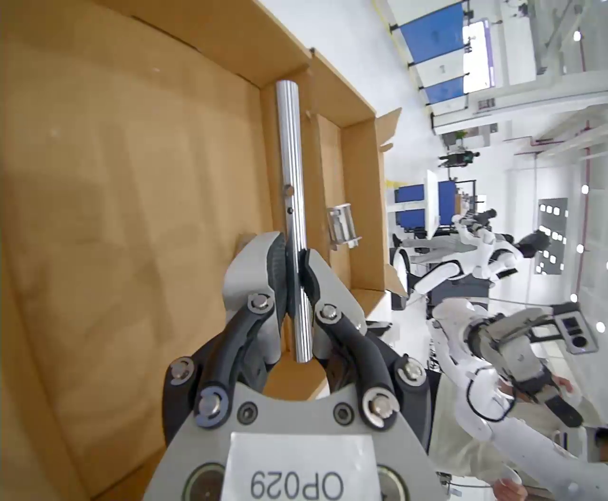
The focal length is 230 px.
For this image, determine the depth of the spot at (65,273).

around 4.7 inches

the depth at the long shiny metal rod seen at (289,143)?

around 4.8 inches

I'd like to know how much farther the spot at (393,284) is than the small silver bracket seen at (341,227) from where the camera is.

around 6.2 inches

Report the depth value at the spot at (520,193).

around 202.0 inches

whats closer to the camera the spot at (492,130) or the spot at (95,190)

the spot at (95,190)

